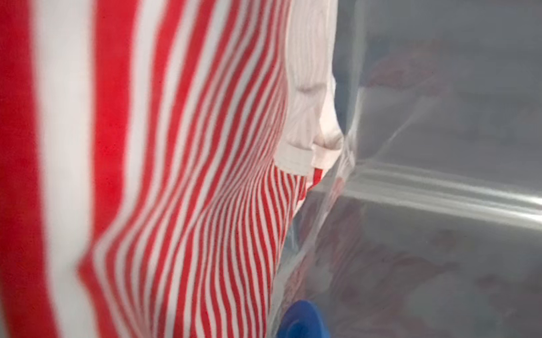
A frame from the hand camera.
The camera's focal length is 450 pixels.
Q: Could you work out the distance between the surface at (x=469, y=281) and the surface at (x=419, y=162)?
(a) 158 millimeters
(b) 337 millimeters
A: a
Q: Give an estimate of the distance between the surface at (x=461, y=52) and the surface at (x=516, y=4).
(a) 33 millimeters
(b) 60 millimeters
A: b
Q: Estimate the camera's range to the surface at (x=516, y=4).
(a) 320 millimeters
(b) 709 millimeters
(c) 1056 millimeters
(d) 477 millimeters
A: d
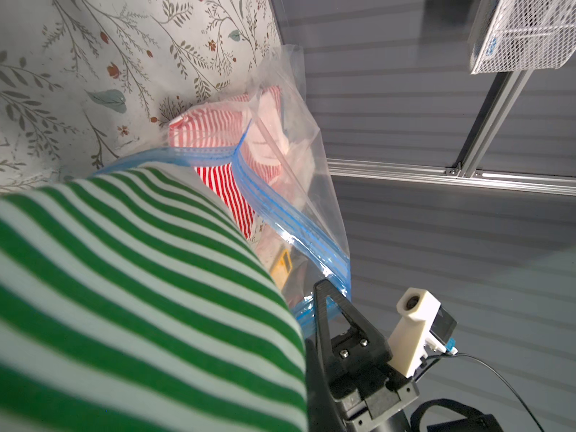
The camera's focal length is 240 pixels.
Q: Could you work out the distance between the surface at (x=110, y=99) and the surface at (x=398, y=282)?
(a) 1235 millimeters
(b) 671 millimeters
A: b
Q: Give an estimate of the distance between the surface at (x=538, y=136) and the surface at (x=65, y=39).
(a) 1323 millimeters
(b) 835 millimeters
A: b
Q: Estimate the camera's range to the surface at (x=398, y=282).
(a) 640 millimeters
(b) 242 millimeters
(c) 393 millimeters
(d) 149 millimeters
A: a
